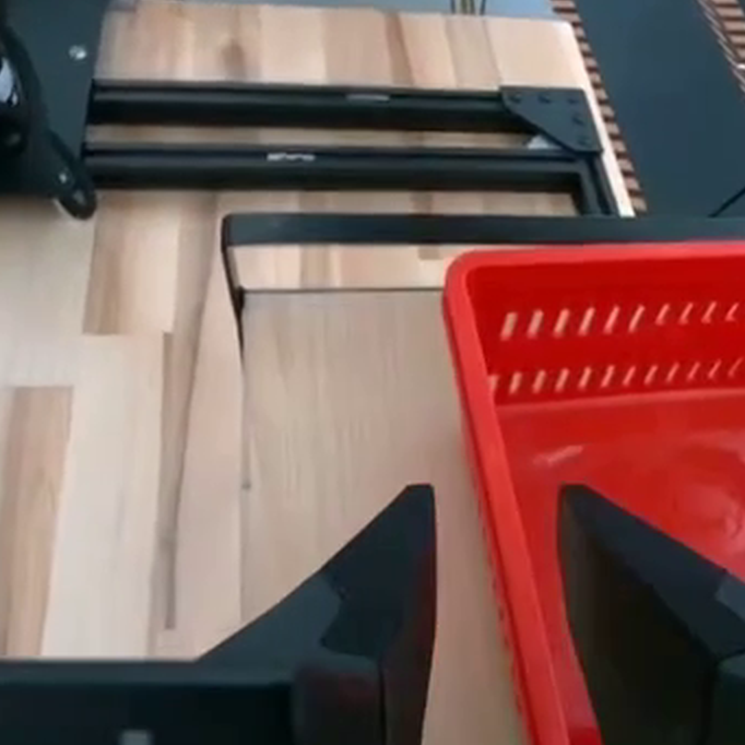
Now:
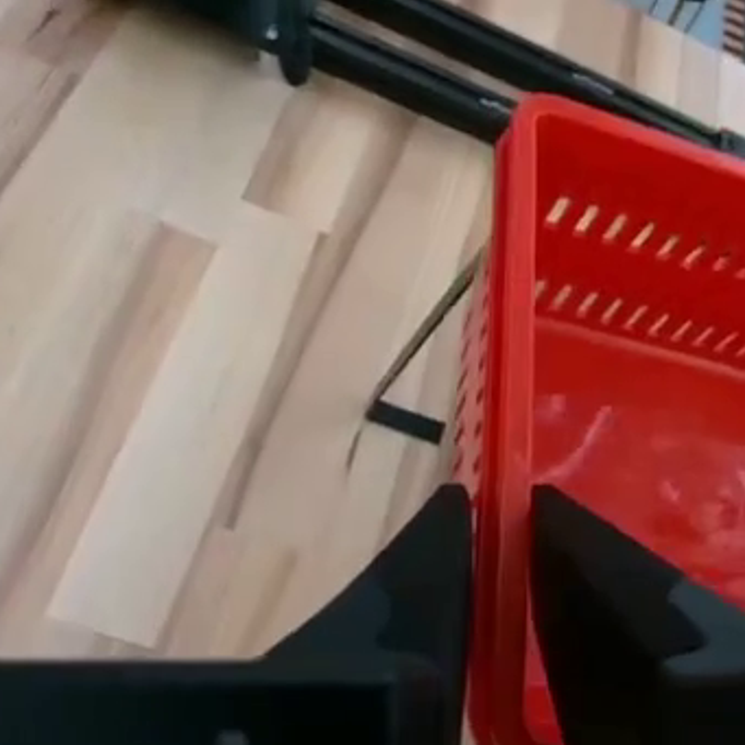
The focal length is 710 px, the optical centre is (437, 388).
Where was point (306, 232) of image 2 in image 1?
[152, 339]
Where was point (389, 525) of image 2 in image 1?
[315, 566]
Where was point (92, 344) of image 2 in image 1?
out of view
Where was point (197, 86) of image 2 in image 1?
[8, 252]
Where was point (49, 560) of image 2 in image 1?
hidden
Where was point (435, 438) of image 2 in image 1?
hidden
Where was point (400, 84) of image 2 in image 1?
[191, 172]
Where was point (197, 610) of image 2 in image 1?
hidden
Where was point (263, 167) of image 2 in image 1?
[92, 298]
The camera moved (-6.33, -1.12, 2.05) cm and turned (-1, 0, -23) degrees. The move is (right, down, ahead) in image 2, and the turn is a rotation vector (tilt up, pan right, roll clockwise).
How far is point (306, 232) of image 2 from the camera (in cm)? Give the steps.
Same point in image 1: (152, 339)
Lens distortion: small
With the camera's turn undone = (152, 339) rotated by (1, 0, 23) degrees = (196, 219)
Parallax in x = 196 - 306 = -110 px
Pixels from centre = 196 - 437 = -241 px
Depth = (focal length · move right - pixels from centre · move ahead) / parallax = (710 · (-6.33) - (-241) · 2.05) / (-110) = (-4494.3 - (-494.05)) / (-110) = -4000.25 / (-110) = 36.4 cm
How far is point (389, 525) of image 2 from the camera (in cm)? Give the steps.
Same point in image 1: (315, 566)
Lens distortion: small
With the camera's turn undone = (315, 566) rotated by (1, 0, 23) degrees = (258, 492)
Parallax in x = 258 - 389 = -131 px
Pixels from centre = 258 - 437 = -179 px
Depth = (focal length · move right - pixels from centre · move ahead) / parallax = (710 · (-6.33) - (-179) · 2.05) / (-131) = (-4494.3 - (-366.95)) / (-131) = -4127.35 / (-131) = 31.5 cm
